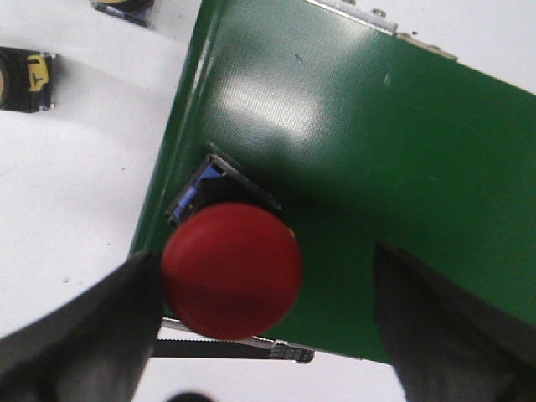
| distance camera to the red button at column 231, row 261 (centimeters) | 11.8 |
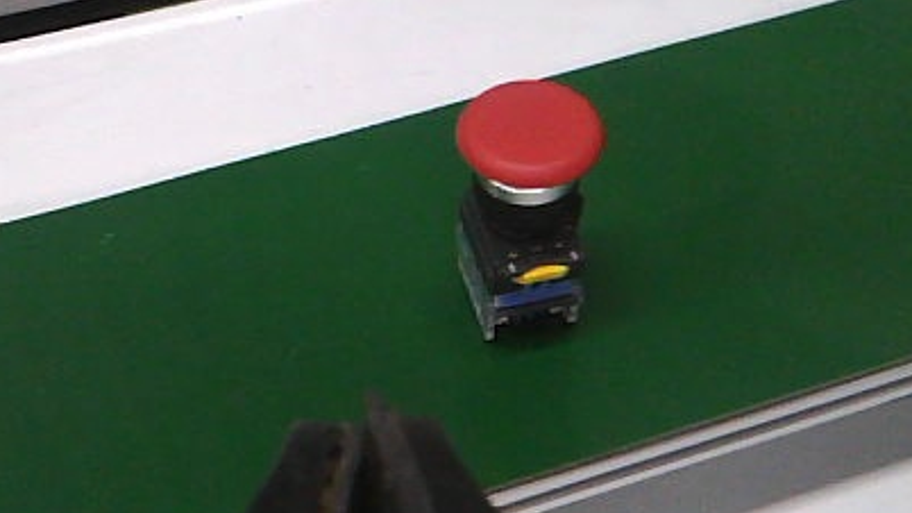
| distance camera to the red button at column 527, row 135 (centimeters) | 28.0 |
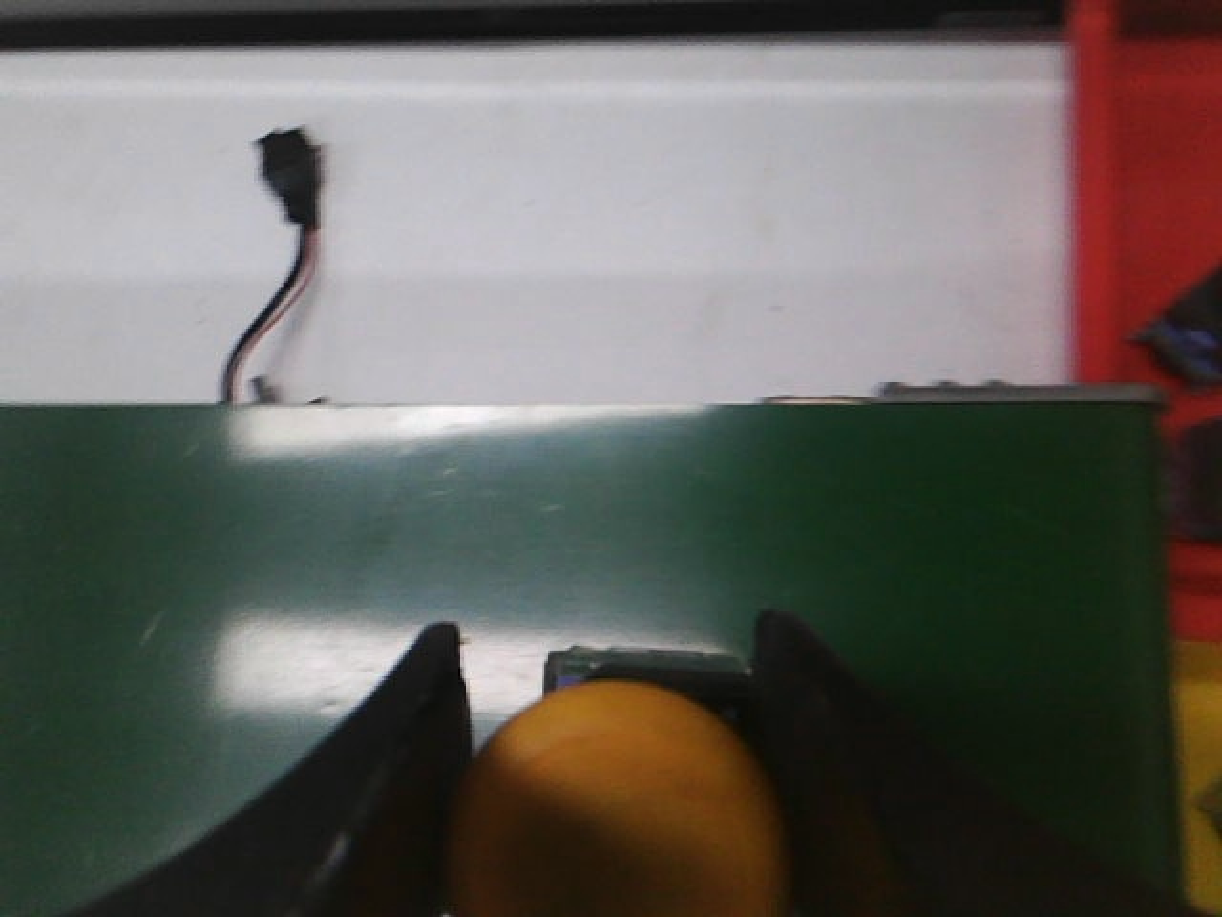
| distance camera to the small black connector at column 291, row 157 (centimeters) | 38.1 |
